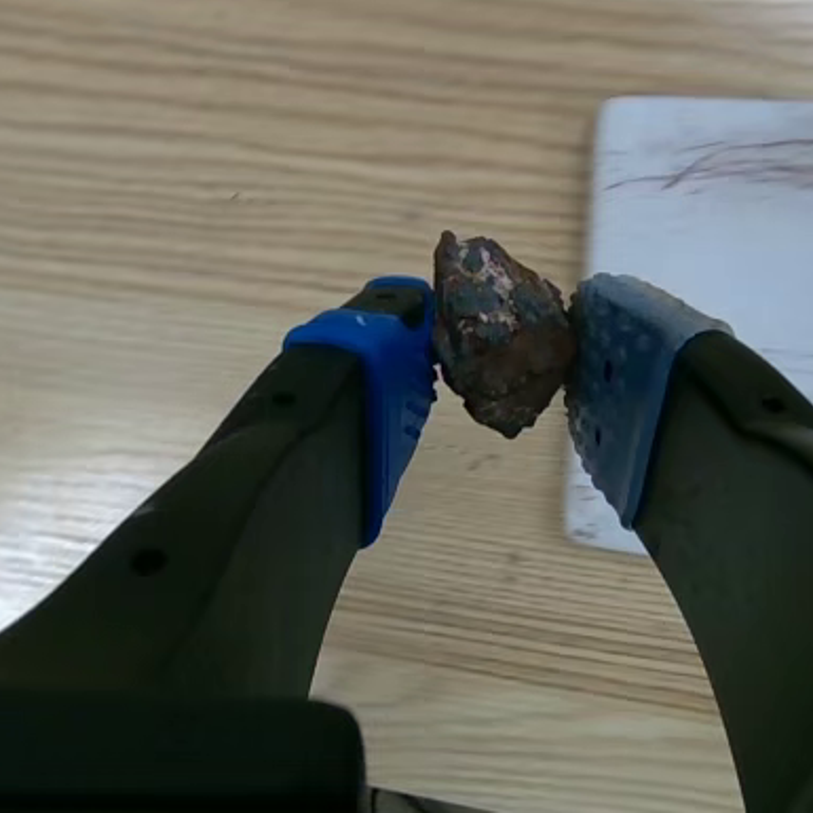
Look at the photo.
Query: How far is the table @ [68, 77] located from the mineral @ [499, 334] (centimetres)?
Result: Just about 15.3 centimetres.
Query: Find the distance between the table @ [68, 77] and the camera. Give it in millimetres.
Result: About 215 millimetres from the camera.
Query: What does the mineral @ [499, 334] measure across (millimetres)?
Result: 22 millimetres wide.
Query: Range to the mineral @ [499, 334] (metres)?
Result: Somewhere near 0.125 metres.
